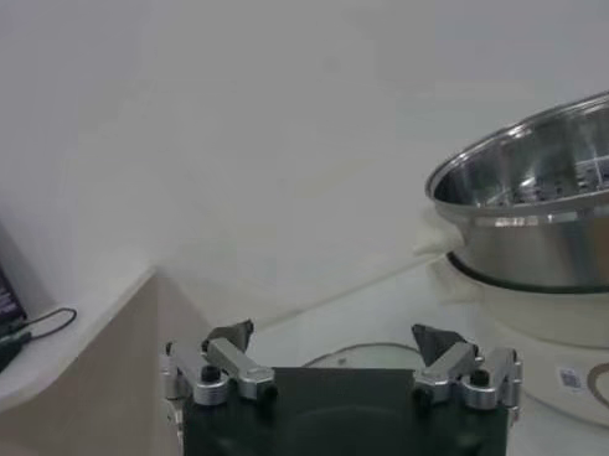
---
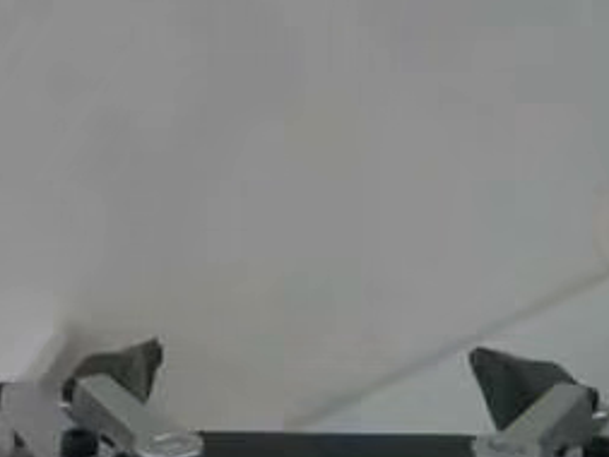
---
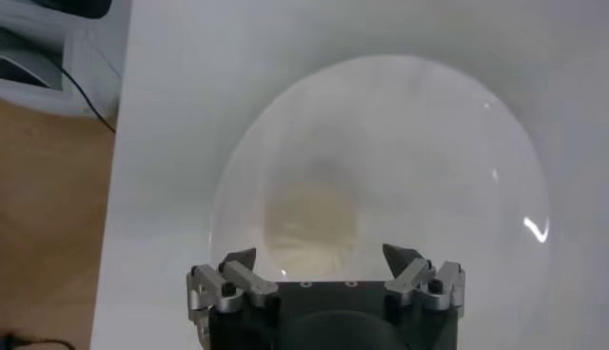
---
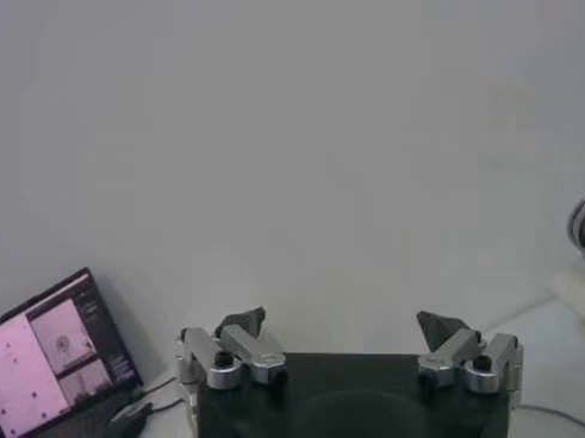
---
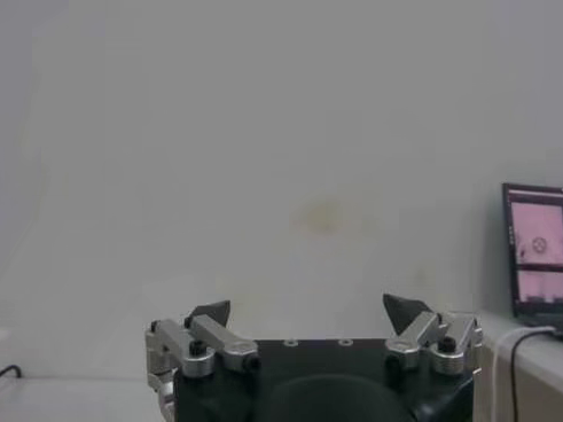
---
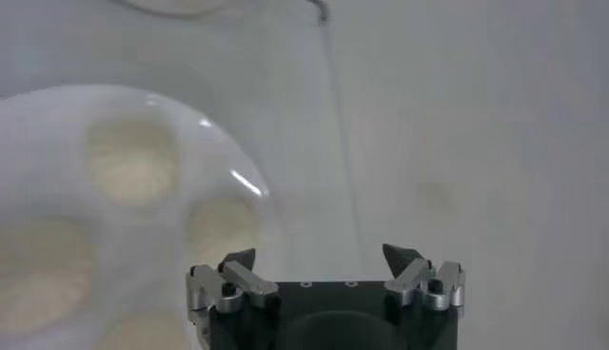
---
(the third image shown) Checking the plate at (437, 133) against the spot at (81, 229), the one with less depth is the plate at (437, 133).
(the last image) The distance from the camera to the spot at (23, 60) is 280 mm.
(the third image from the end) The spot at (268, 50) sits 664 mm from the camera.
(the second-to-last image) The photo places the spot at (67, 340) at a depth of 689 mm.
